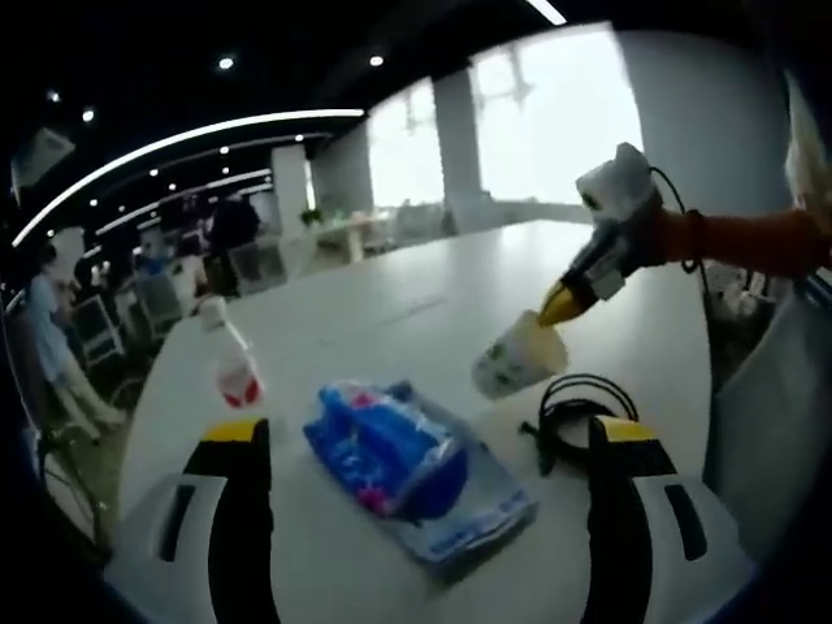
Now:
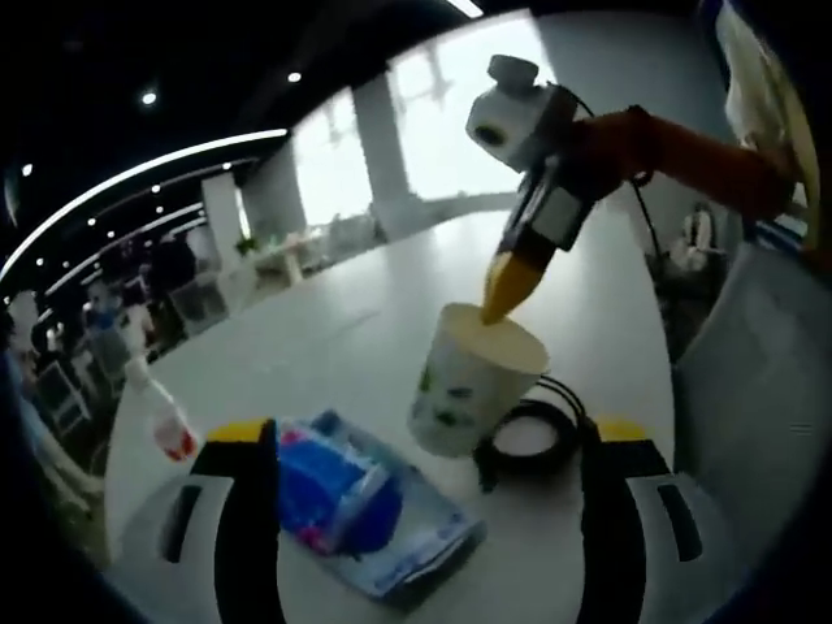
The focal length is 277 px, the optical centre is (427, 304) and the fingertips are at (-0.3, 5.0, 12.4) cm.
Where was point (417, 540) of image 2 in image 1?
[480, 510]
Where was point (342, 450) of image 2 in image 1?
[415, 419]
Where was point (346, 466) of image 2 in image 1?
[419, 434]
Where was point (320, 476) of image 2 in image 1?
[397, 440]
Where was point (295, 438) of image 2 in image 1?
[368, 402]
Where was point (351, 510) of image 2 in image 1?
[421, 476]
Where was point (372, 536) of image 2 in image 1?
[435, 503]
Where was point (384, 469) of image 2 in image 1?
[456, 442]
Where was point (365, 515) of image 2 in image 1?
[433, 483]
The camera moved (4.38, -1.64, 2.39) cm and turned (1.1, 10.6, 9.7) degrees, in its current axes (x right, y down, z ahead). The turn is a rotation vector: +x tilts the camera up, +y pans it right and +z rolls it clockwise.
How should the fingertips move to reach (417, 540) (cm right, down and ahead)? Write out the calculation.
Same point in image 1: (480, 510)
Lens distortion: too large to triangulate
Estimated depth ≈ 15.2 cm
Right of the camera ≈ -0.7 cm
Down from the camera ≈ 17.8 cm
Offset = (right, down, depth) − fingertips = (-0.7, 17.8, 15.2) − (-0.3, 5.0, 12.4) = (-0.4, 12.8, 2.8) cm
Would closing now pinch that exact spot? no
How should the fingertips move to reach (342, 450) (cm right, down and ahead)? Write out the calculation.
Same point in image 1: (415, 419)
Lens distortion: too large to triangulate
Estimated depth ≈ 22.9 cm
Right of the camera ≈ -8.1 cm
Down from the camera ≈ 13.9 cm
Offset = (right, down, depth) − fingertips = (-8.1, 13.9, 22.9) − (-0.3, 5.0, 12.4) = (-7.8, 8.9, 10.5) cm
Would closing now pinch that exact spot? no
